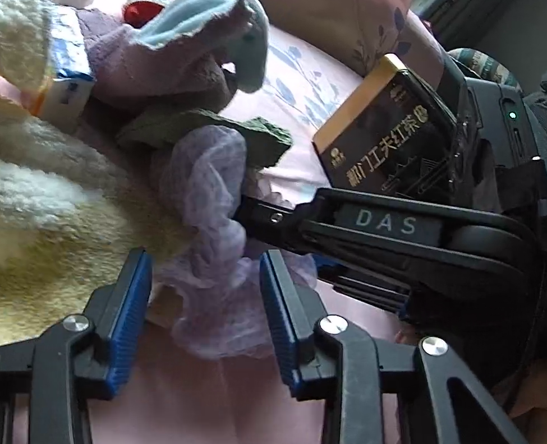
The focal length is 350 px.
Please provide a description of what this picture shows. A black robotic gripper is positioned over a crumpled, sheer purple material on a pink surface, surrounded by fluffy yellowish fabric, other cloths and small boxes.
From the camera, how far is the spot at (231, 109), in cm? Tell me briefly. The scene depth at the spot at (231, 109) is 28.0 centimeters.
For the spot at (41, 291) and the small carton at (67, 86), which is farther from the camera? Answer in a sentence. Between the small carton at (67, 86) and the spot at (41, 291), the one that lies farther from the camera is the small carton at (67, 86).
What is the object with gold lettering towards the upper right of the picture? It is a dark box with gold Chinese characters printed on it.
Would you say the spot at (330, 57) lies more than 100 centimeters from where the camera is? Nope
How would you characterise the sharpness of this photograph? Somewhat soft and slightly blurry
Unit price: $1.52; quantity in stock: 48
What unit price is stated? $1.52
